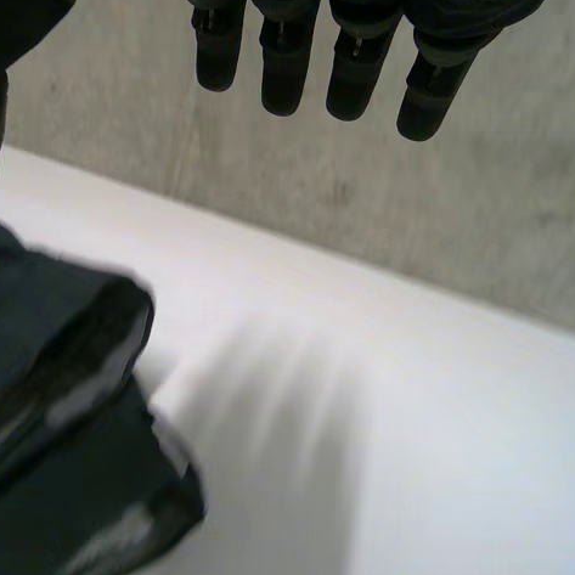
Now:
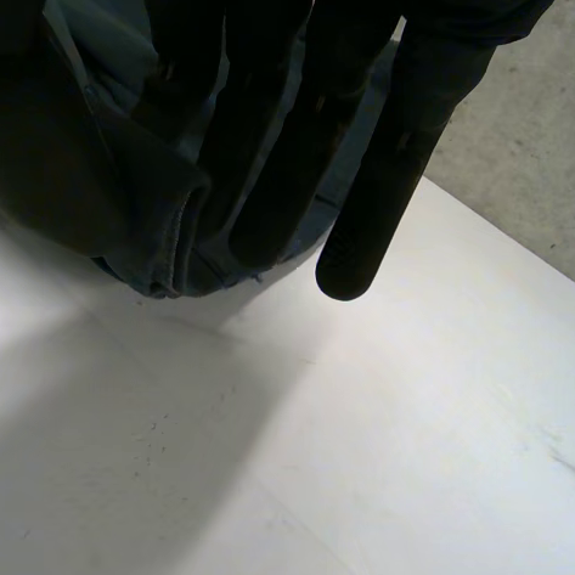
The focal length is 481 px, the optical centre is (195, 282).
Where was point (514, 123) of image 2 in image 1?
[407, 186]
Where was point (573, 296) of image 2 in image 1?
[533, 338]
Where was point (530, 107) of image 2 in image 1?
[415, 168]
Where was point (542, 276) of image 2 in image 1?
[496, 328]
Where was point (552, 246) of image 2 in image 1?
[491, 290]
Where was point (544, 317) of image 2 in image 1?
[517, 381]
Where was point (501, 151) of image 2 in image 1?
[406, 214]
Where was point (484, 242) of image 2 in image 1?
[425, 312]
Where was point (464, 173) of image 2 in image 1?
[380, 243]
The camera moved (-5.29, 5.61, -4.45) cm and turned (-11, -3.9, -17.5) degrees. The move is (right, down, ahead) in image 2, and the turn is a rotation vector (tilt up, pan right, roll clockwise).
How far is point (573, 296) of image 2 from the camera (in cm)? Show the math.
In image 1: (533, 338)
Lens distortion: too large to triangulate
Estimated depth ≈ 49.8 cm
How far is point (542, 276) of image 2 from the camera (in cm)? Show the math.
In image 1: (496, 328)
Lens distortion: too large to triangulate
Estimated depth ≈ 50.2 cm
